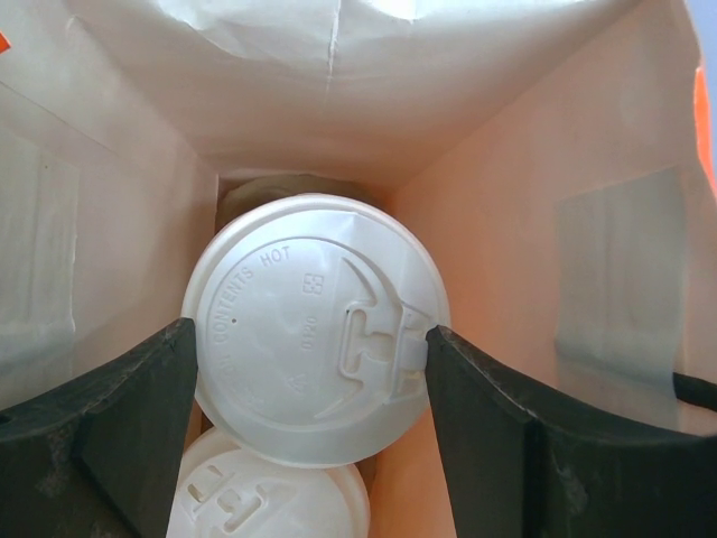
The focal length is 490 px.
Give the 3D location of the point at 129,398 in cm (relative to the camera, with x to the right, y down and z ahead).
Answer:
(-4.4, 2.5, 9.0)

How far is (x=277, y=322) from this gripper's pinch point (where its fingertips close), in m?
0.011

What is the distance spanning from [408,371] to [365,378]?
1.3 cm

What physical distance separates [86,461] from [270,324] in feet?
0.246

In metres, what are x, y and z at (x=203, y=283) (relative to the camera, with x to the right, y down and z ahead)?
(-0.047, 0.004, 0.143)

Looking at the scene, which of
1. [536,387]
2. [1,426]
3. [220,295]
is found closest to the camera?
[1,426]

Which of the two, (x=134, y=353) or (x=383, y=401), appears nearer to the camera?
(x=134, y=353)

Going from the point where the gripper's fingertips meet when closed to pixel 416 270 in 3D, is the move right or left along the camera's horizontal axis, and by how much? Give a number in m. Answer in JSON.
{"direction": "right", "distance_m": 0.032}

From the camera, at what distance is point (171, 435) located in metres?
0.116

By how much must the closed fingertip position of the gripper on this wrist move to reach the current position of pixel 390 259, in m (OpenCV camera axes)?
(0.024, -0.023, 0.002)

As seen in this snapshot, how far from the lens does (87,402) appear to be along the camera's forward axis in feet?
0.261

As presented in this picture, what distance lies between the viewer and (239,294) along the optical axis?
143mm

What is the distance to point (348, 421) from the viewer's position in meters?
0.146

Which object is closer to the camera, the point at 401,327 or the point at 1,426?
the point at 1,426

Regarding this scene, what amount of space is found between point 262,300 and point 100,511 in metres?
0.075

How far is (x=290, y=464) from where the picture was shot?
14.7 centimetres

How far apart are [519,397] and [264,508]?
0.120 m

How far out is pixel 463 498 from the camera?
112 mm

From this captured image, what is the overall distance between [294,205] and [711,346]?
110 millimetres

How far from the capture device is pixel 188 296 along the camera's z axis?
0.142m

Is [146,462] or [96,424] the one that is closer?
[96,424]

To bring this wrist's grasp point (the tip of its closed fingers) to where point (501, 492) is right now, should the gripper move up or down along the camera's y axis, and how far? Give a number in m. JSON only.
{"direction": "down", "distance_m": 0.021}

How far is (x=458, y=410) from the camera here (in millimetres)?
115

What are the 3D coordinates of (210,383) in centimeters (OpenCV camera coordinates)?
(-4.4, 3.4, 14.1)

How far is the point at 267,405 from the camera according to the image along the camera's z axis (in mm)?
144

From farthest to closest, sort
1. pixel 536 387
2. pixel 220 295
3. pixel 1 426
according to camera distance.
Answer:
pixel 220 295 → pixel 536 387 → pixel 1 426

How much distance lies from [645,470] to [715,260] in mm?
79
